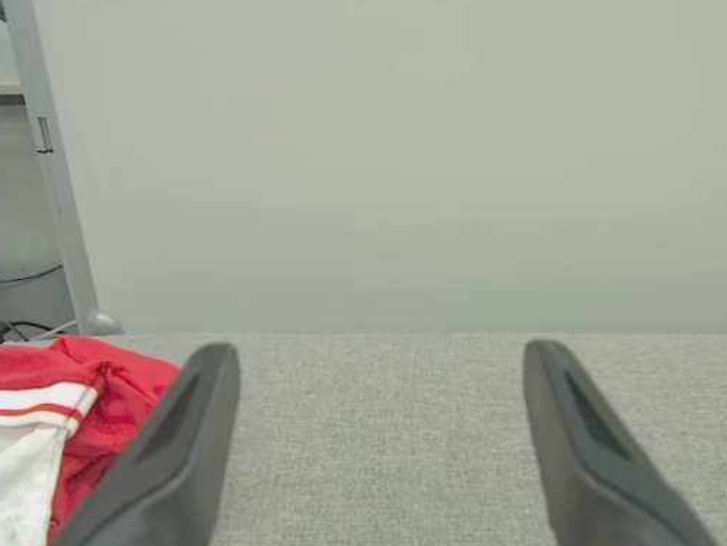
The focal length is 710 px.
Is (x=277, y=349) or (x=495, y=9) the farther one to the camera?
(x=495, y=9)

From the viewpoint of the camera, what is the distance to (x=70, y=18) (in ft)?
2.097

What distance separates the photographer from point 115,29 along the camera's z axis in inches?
25.18

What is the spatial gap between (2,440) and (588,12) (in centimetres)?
53.9

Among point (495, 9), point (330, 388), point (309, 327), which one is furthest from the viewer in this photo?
point (309, 327)

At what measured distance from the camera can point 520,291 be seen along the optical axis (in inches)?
28.01

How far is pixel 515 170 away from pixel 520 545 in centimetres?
42.8

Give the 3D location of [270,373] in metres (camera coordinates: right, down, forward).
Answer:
(-0.057, 0.062, 0.433)

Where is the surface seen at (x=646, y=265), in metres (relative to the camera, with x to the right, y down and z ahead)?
(0.274, -0.007, 0.687)

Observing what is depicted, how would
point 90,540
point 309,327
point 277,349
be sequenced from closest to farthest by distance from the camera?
point 90,540, point 277,349, point 309,327

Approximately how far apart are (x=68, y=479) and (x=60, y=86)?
50.2 centimetres

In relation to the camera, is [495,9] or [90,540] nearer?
[90,540]

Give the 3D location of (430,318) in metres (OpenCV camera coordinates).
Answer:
(0.070, 0.048, 0.734)

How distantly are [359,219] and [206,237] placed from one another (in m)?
0.158

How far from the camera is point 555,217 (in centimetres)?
67.5

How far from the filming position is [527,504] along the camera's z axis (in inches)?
12.42

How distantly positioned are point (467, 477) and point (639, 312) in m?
0.439

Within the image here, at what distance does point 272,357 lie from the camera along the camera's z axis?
454mm

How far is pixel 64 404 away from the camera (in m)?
0.263

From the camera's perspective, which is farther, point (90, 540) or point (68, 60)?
point (68, 60)

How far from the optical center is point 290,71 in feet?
2.102

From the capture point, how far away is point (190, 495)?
78mm

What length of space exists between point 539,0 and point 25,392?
0.503m
